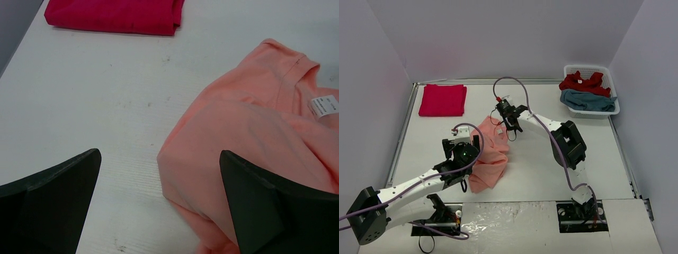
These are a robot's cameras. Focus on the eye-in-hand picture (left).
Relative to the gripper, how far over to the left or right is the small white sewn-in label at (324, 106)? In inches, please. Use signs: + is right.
+7.3
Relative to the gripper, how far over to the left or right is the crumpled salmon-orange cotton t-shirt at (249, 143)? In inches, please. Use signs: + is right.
+3.2
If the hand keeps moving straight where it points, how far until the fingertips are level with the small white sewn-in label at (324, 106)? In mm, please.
91
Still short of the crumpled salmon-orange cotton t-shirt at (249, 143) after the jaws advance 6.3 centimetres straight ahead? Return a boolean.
false
